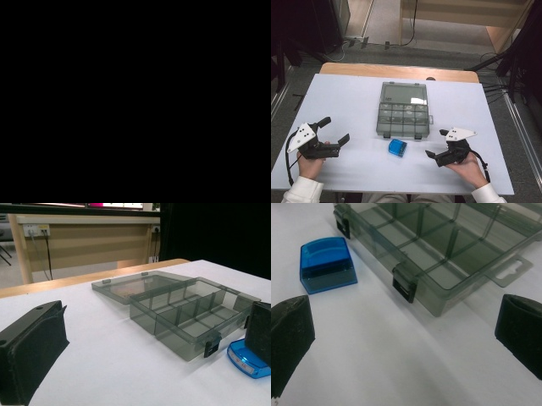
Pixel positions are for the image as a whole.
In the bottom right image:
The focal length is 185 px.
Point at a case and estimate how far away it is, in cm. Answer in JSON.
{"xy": [327, 265], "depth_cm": 17.4}
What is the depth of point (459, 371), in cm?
13.5
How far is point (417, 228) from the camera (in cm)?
21.6
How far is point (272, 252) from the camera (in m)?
0.216
